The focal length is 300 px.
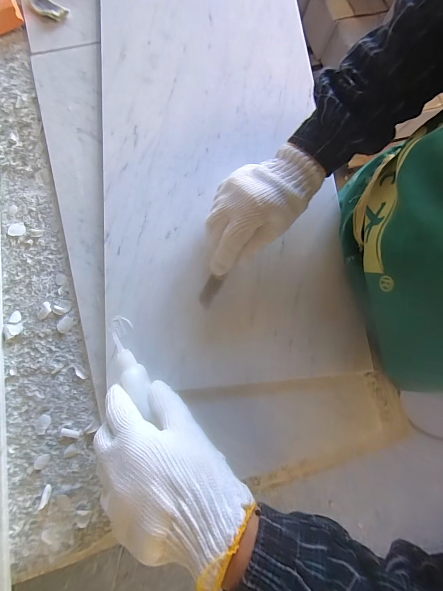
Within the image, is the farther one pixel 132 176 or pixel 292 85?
pixel 292 85

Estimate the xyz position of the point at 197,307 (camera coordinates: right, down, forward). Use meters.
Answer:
(-0.031, 0.012, 0.367)

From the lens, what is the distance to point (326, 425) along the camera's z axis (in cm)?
37.2

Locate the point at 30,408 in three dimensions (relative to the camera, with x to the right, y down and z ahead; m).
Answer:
(-0.216, 0.124, 0.340)

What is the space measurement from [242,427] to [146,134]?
15.15 inches

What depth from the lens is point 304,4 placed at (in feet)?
3.603

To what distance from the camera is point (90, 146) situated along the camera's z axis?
37.6 centimetres

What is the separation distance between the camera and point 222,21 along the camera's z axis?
406 mm

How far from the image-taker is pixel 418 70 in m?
0.259

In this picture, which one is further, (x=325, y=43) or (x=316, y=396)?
(x=325, y=43)

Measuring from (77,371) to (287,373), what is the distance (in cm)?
24.1

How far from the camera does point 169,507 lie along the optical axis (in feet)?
0.742

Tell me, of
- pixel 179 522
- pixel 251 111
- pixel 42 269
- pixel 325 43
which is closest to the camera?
pixel 179 522

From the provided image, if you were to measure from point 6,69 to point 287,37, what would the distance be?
1.361ft

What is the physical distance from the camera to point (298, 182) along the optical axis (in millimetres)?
305

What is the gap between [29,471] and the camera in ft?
1.092

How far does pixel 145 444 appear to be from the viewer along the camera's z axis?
24.2 centimetres

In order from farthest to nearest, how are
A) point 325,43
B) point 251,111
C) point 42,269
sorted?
point 325,43
point 251,111
point 42,269

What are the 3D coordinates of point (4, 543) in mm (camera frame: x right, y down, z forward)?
(-222, 247, 319)

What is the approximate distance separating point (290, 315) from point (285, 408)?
0.345ft

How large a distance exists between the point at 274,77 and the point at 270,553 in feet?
1.695

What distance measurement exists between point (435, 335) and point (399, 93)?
21.9 centimetres

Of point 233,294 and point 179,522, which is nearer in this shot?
point 179,522
